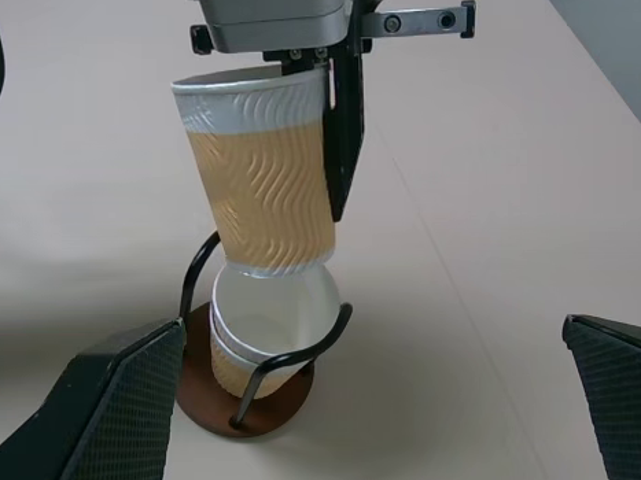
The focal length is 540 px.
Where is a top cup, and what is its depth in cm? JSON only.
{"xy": [253, 120], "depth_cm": 21.2}
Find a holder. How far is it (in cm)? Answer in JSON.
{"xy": [202, 398], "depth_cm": 36.4}
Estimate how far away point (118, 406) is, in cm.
7.2
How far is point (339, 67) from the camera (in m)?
0.210
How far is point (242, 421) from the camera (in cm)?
35.5
